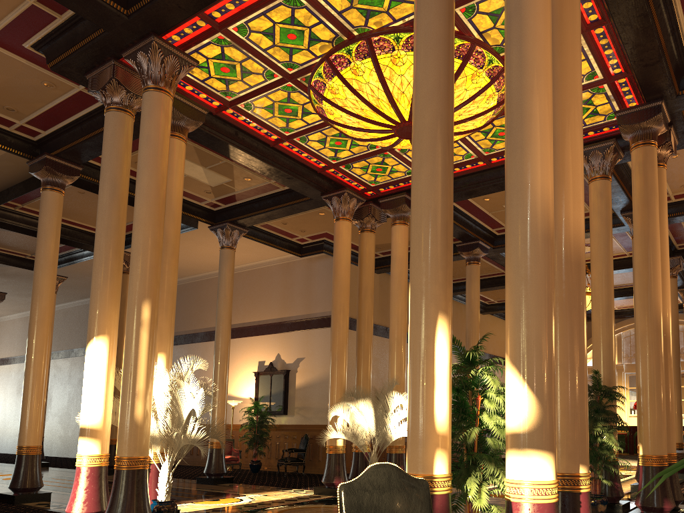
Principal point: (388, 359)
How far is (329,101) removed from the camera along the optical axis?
827 cm

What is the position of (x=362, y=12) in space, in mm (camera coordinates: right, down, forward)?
(-360, -4141, 6917)

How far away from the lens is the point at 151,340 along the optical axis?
683 cm

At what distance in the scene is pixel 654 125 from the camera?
8.35 m

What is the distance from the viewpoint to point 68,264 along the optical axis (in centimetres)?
1692

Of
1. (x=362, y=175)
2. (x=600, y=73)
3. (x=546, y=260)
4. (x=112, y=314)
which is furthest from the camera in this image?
(x=362, y=175)

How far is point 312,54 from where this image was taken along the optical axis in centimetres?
771

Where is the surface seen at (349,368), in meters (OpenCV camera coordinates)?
(-1.06, 0.24, 16.28)

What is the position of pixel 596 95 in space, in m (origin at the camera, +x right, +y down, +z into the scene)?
(3.03, -3.92, 8.60)

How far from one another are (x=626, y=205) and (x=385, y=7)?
7337 mm

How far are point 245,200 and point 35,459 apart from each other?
21.5 ft

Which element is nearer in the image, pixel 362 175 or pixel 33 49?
pixel 33 49

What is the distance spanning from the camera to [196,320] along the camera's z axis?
19.3 m

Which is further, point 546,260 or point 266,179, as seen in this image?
point 266,179

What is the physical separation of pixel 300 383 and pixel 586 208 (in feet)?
28.4

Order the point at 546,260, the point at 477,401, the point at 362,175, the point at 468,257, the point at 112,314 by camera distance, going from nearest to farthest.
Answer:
the point at 546,260 → the point at 477,401 → the point at 112,314 → the point at 362,175 → the point at 468,257

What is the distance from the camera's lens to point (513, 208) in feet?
13.8

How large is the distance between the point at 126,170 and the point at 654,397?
7.71 metres

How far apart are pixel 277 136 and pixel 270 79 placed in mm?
1656

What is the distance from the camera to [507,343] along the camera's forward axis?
13.7 feet

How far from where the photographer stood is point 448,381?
452 cm

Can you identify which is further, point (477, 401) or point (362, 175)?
point (362, 175)

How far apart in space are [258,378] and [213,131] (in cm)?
909
